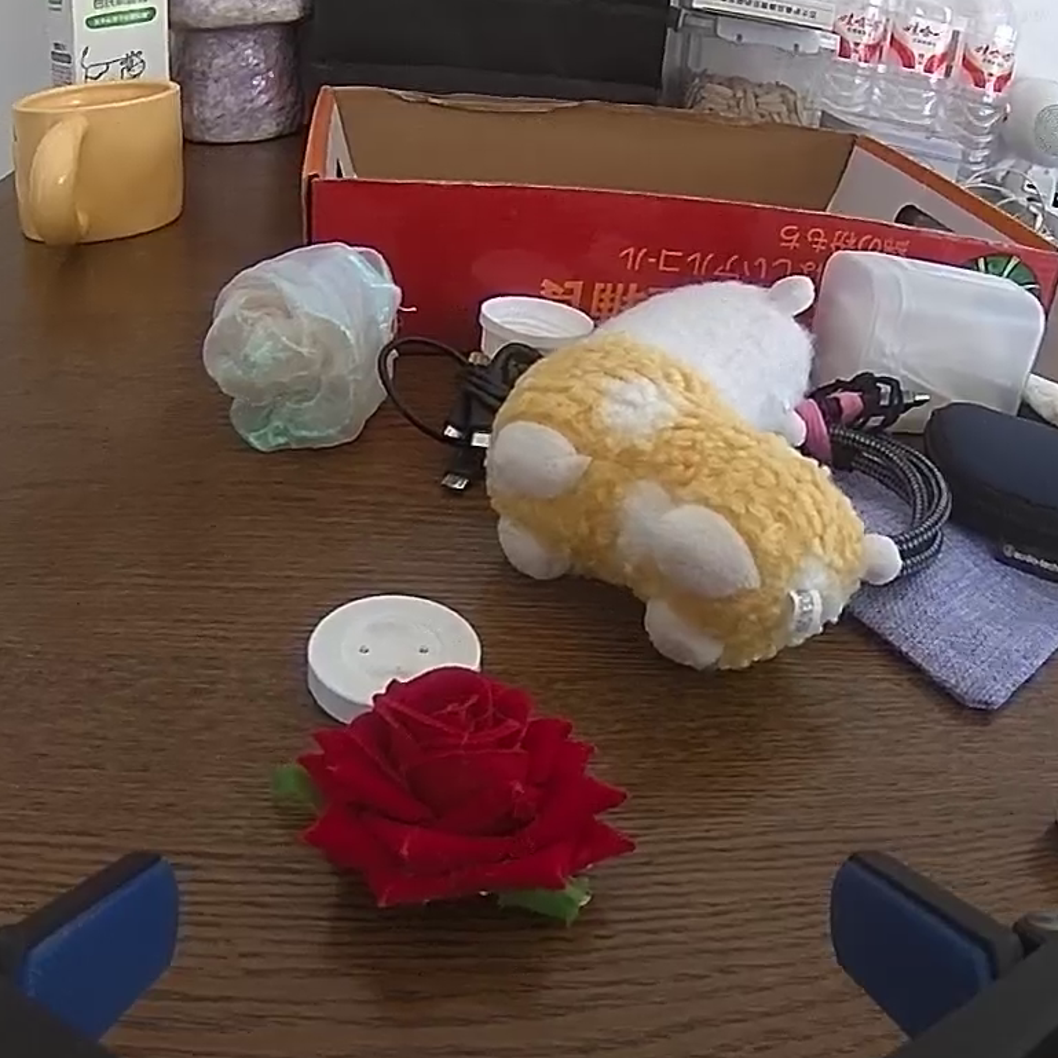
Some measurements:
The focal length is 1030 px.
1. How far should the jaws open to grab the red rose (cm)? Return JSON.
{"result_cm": 5.0}
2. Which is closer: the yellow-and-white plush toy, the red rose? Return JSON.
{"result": "red rose"}
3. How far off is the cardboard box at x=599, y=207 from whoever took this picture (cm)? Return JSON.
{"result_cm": 36.0}
